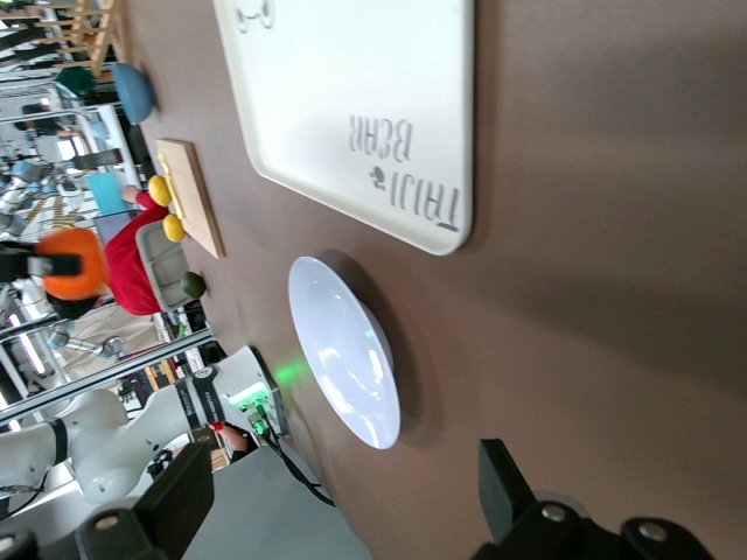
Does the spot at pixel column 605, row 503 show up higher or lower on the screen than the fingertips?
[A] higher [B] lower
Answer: B
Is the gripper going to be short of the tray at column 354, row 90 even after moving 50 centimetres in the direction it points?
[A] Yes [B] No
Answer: B
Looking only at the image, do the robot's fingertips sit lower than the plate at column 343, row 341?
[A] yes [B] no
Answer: A
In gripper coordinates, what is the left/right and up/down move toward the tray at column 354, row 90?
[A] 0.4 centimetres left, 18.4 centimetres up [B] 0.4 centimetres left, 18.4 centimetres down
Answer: A
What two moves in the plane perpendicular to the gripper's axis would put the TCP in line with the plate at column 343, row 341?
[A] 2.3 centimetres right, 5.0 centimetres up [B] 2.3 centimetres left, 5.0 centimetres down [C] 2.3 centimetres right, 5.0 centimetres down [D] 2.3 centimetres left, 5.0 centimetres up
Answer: B
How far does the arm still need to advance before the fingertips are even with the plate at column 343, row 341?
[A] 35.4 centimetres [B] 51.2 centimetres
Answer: A
